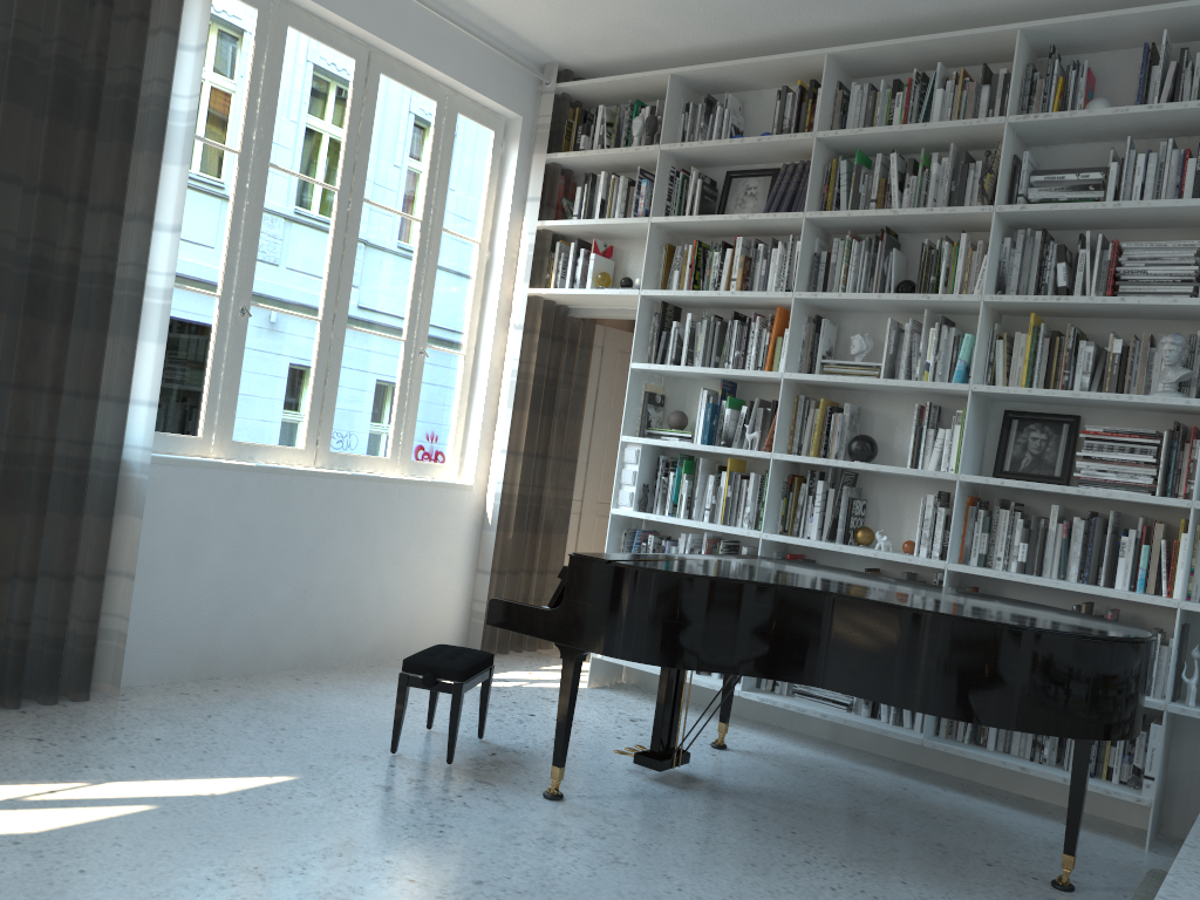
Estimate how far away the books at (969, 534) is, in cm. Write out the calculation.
Opposite edges: (974, 496), (963, 564)
Real span ≈ 29.1 cm
Span in the image = √((974 - 963)² + (564 - 496)²) = 69 px
Focal length ≈ 1040 px
Distance from the camera = focal length × real span / span in the image = 1040 × 29.1 / 69 = 438.6 cm
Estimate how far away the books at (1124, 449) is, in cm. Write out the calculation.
Opposite edges: (1082, 447), (1158, 450)
Real span ≈ 29.9 cm
Span in the image = √((1158 - 1082)² + (450 - 447)²) = 76 px
Distance from the camera = focal length × real span / span in the image = 1040 × 29.9 / 76 = 409.2 cm
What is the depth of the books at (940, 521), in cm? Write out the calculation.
Opposite edges: (946, 491), (938, 559)
Real span ≈ 29.4 cm
Span in the image = √((946 - 938)² + (559 - 491)²) = 68 px
Distance from the camera = focal length × real span / span in the image = 1040 × 29.4 / 68 = 449.6 cm
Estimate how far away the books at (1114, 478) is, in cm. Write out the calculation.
Opposite edges: (1073, 478), (1155, 481)
Real span ≈ 32.1 cm
Span in the image = √((1155 - 1073)² + (481 - 478)²) = 82 px
Distance from the camera = focal length × real span / span in the image = 1040 × 32.1 / 82 = 407.1 cm
